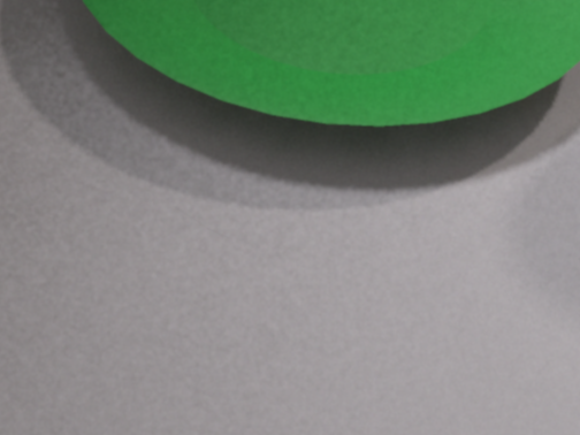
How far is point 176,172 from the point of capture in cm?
56.3

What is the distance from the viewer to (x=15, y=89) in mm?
590

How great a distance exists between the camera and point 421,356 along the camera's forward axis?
50.7 centimetres

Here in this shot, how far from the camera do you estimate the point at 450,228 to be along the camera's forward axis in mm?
551

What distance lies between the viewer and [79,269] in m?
0.525

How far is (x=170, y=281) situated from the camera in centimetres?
52.4

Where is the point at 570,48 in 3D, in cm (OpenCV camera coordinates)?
(10.7, -6.4, 60.1)

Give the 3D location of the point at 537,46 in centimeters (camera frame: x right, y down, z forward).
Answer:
(9.6, -6.6, 60.8)

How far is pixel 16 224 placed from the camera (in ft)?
1.766

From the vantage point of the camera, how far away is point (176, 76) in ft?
1.876

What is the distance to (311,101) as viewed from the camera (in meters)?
0.572
